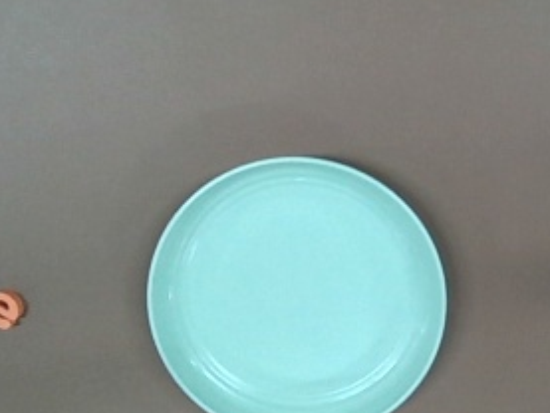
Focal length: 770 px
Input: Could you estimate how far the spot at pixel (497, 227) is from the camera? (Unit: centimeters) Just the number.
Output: 50.8
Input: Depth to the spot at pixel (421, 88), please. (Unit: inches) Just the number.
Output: 19.5
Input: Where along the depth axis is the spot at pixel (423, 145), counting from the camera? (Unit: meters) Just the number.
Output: 0.504
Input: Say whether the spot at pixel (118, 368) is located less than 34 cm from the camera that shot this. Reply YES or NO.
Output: NO
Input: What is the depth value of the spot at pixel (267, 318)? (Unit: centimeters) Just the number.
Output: 53.9
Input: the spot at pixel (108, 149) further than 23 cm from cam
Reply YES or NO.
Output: YES
